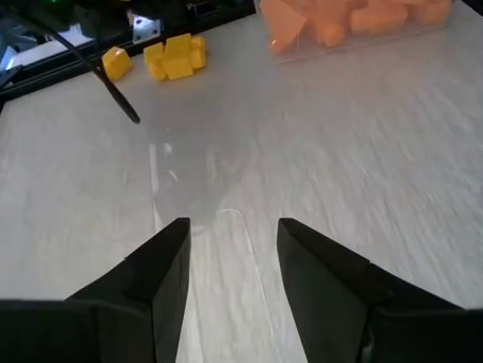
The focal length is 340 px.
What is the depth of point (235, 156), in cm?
39.1
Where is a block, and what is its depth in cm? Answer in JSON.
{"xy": [117, 62], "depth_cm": 54.6}
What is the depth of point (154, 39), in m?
0.570
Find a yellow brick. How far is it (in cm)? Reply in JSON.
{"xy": [175, 62], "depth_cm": 48.6}
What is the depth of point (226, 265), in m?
0.318
